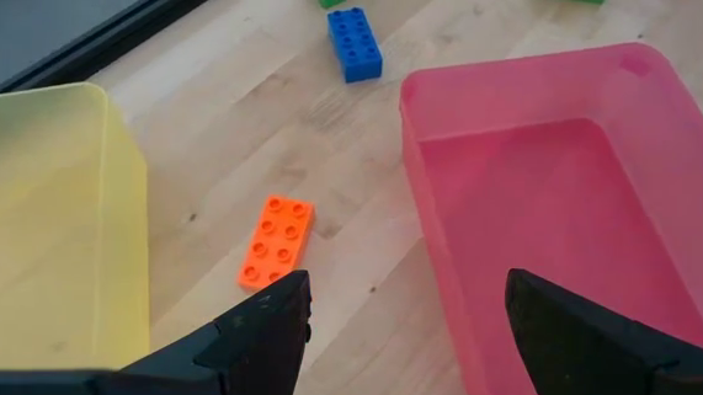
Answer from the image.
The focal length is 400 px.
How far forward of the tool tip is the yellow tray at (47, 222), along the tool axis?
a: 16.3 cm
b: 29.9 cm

a: 16.3 cm

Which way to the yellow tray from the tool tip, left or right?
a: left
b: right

a: left

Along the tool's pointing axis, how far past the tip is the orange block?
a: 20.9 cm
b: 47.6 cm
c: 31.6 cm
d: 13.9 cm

d: 13.9 cm

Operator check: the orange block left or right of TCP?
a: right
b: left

b: left

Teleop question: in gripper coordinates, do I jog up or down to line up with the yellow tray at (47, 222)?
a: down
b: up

a: down

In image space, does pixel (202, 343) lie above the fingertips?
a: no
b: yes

a: no

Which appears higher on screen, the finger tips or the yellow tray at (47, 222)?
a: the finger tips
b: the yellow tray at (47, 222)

b: the yellow tray at (47, 222)

